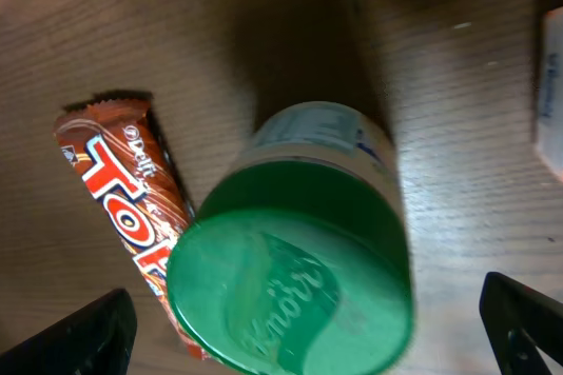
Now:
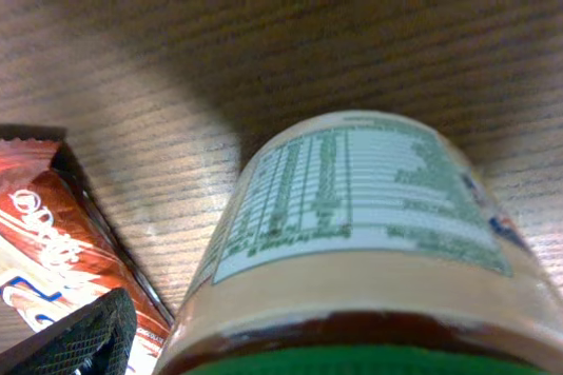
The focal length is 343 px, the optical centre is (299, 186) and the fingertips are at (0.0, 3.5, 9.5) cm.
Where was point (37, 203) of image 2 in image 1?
[137, 135]
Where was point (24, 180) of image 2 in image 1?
[132, 120]
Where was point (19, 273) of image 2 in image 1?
[119, 181]
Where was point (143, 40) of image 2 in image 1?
[206, 42]
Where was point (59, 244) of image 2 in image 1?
[145, 164]
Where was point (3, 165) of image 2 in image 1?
[119, 113]
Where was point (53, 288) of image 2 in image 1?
[137, 193]
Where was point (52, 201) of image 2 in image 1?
[144, 135]
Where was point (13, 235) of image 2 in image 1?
[120, 154]
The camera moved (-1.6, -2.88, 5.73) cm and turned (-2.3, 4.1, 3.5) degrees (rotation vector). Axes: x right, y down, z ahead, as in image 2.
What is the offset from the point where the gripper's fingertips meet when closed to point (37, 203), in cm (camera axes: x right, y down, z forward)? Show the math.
Match in image 1: (137, 135)
Lens distortion: small
Corrected for the turn = (137, 135) rotated by (2.3, -4.1, -3.5) degrees = (101, 130)
Disparity in y = 130 - 203 = -73 px
Pixels from centre = 130 - 186 = -56 px
Depth = (focal length · move down - pixels from centre · move ahead) / disparity = (343 · (-2.88) - (-56) · 5.73) / (-73) = (-987.84 - (-320.88)) / (-73) = -666.96 / (-73) = 9.1 cm
Right of the camera = (x - centre x) · depth / focal length = (37 - 299) · 9.1 / 343 = -7.0 cm
Down from the camera = (y - centre y) · depth / focal length = (203 - 186) · 9.1 / 343 = 0.5 cm
From the fingertips = (right, down, depth) - fingertips = (-7.0, 0.5, 9.1) - (0.0, 3.5, 9.5) = (-7.0, -3.0, -0.4) cm
Between the fingers? no
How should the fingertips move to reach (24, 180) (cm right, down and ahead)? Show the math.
Match in image 1: (132, 120)
Lens distortion: small
Corrected for the turn = (132, 120) rotated by (2.3, -4.1, -3.5) degrees = (95, 114)
Disparity in x = 95 - 24 = 71 px
Pixels from centre = 95 - 299 = -204 px
Depth = (focal length · move right - pixels from centre · move ahead) / disparity = (343 · (-1.6) - (-204) · 5.73) / 71 = (-548.8 - (-1168.92)) / 71 = 620.12 / 71 = 8.7 cm
Right of the camera = (x - centre x) · depth / focal length = (24 - 299) · 8.7 / 343 = -7.0 cm
Down from the camera = (y - centre y) · depth / focal length = (180 - 186) · 8.7 / 343 = -0.2 cm
From the fingertips = (right, down, depth) - fingertips = (-7.0, -0.2, 8.7) - (0.0, 3.5, 9.5) = (-7.0, -3.7, -0.8) cm
Between the fingers? no
